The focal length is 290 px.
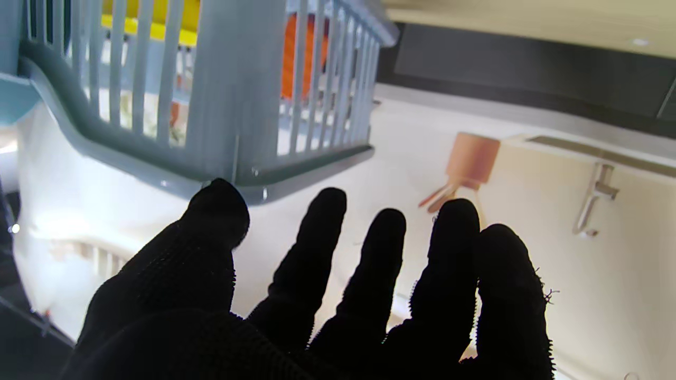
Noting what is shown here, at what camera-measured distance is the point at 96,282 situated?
960mm

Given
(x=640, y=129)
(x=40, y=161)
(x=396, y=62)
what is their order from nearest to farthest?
(x=640, y=129)
(x=396, y=62)
(x=40, y=161)

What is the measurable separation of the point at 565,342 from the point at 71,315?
1435 millimetres

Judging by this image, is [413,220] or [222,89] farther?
[413,220]

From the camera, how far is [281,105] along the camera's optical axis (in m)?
0.177

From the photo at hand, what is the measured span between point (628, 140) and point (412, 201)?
314 mm

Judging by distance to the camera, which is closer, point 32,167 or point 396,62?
point 396,62

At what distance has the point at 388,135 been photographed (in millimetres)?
552

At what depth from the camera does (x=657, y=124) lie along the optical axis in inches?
15.01

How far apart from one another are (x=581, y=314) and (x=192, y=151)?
584 millimetres

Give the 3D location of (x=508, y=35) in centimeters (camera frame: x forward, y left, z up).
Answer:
(41.4, -26.1, 23.2)

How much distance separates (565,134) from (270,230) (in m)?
0.590

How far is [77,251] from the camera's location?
962 millimetres

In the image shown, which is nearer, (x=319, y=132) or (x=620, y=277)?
(x=319, y=132)

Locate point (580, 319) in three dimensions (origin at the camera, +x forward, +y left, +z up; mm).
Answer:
(443, -391, -192)

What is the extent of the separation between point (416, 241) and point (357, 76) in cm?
37.8

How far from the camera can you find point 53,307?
105.4cm

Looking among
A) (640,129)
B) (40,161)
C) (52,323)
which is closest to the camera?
(640,129)

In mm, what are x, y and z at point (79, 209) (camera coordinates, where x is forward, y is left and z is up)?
(897, 781, -43)

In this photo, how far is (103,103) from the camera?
0.175 metres

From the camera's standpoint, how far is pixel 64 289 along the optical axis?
3.316ft

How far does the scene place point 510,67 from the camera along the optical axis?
1.419ft

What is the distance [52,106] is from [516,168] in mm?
552
